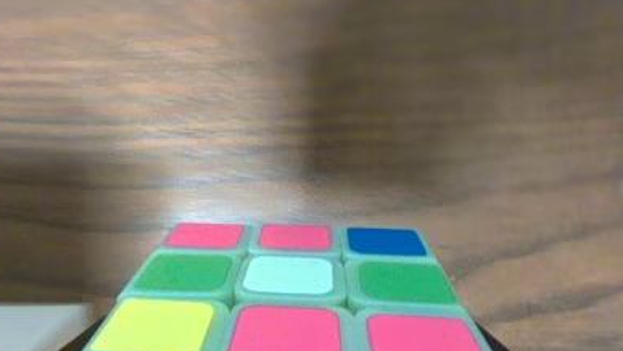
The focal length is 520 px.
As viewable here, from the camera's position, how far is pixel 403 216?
7.94 inches

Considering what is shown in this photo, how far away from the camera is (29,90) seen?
0.196 metres

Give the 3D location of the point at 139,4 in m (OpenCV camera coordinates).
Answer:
(-0.065, -0.065, 0.192)

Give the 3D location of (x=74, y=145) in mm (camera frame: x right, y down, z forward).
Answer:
(-93, -12, 199)

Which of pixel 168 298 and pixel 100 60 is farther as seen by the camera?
pixel 100 60

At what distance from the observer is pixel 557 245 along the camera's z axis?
203 millimetres

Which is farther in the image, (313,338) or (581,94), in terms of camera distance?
(581,94)

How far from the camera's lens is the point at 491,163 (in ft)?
0.654

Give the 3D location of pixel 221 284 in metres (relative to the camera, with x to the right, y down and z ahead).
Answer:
(-0.016, 0.019, 0.089)

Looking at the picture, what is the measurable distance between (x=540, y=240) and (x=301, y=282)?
0.468 ft

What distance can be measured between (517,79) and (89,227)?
173 mm

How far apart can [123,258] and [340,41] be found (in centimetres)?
11.9

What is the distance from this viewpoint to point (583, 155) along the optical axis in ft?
0.652

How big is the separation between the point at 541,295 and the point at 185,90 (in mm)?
157

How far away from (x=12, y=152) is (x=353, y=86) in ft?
0.446

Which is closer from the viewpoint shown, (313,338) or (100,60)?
(313,338)

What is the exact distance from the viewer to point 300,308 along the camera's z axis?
0.271ft

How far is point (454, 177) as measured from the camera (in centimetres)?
20.0

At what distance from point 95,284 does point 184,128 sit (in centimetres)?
7.3

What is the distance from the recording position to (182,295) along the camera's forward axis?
0.085 meters

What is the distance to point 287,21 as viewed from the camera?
193 mm
